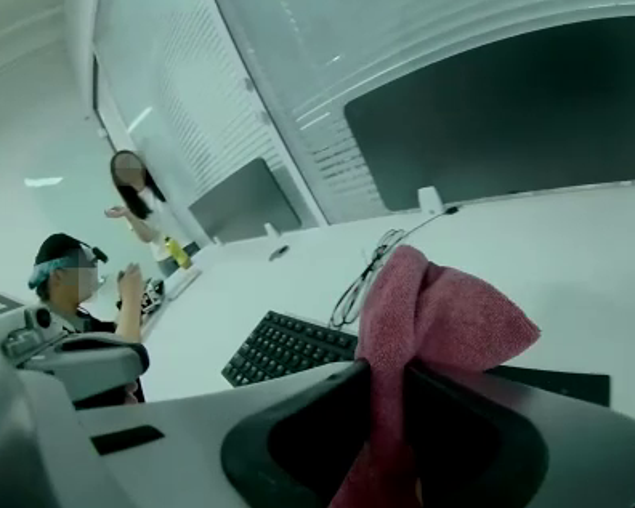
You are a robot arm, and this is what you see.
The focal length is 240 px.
1. What depth does the camera see the cloth located at x=424, y=303 at (centimetres)?
10.3
2. Compute the depth of the keyboard located at x=291, y=348 in camera coordinates. Report lengths in centimetres.
31.4
3. Is the distance from the camera to the spot at pixel x=355, y=260 greater than the distance to the spot at pixel x=180, y=335? True or false?
False.
4. Distance of the spot at pixel x=525, y=48 from the lens (centimetres)?
17.4
5. How far away does the spot at pixel x=464, y=282 sit from the point where this was shot (centimetres)?
10.2
